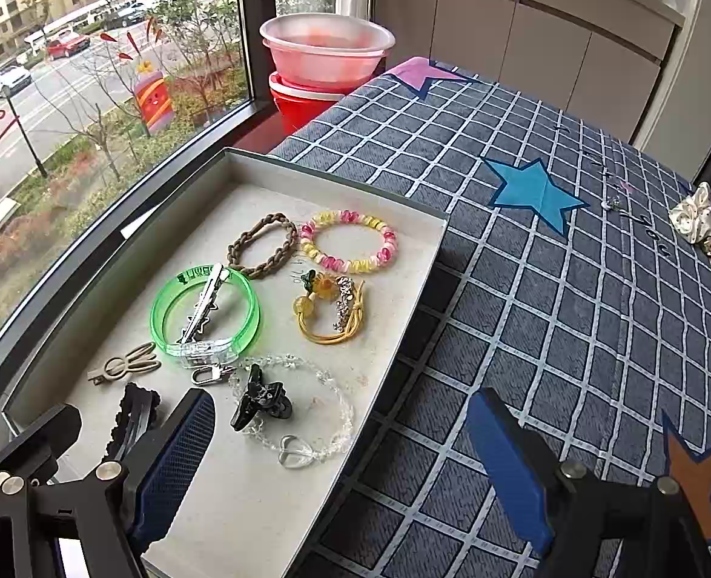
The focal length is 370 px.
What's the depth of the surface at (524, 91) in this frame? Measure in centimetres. Depth: 118.9 cm.
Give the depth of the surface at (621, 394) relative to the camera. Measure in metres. 0.224 m, roughly.
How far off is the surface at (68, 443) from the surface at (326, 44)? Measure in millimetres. I get 1303 mm.
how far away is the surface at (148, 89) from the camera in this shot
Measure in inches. That's 30.5 in.
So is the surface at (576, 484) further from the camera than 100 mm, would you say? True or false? false
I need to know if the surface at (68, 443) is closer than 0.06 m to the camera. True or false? false
